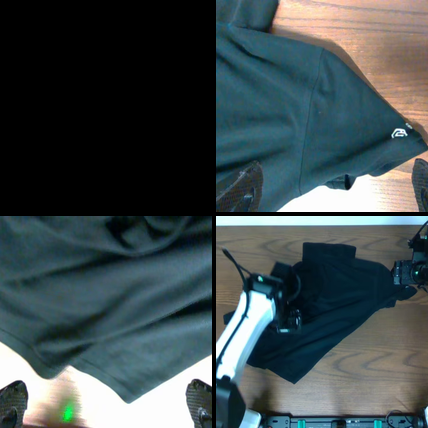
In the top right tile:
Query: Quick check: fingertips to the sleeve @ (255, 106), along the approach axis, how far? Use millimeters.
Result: 171 millimeters
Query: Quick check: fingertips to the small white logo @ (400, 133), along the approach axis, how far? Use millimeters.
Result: 128 millimeters
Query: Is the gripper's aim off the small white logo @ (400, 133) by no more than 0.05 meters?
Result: no
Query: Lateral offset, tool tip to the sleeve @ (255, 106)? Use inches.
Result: 4.5 inches to the left
